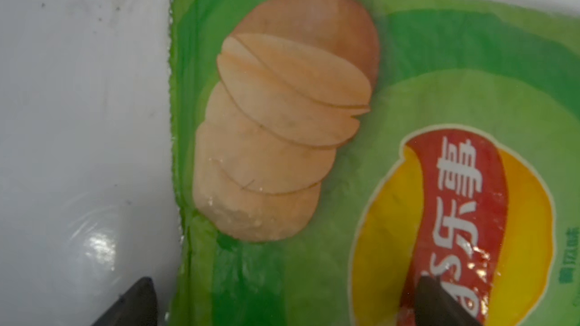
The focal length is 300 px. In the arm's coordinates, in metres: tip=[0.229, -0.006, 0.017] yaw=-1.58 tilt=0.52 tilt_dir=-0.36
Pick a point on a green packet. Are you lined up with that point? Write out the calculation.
Green packet: at (524, 174)
Going straight down, the gripper lands at: (284, 298)
Error right in the picture ~ 0.077 m
Error up in the picture ~ 0.035 m
Picture right, in the arm's axes = (cos(yaw), sin(yaw)) = (cos(-1.58), sin(-1.58)) = (-0.009, -1.000)
Picture up, in the arm's axes = (-sin(yaw), cos(yaw)) = (1.000, -0.009)
Move = error right * picture right + error up * picture up = 0.077 * (-0.009, -1.000) + 0.035 * (1.000, -0.009) = (0.034, -0.077) m
New position = tip + move = (0.229, -0.006) + (0.034, -0.077) = (0.263, -0.083) m
Distance to move = sqrt(0.034**2 + (-0.077)**2) = 0.084 m
Lined up (within 0.02 m)? 0.084 >= 0.02, so no
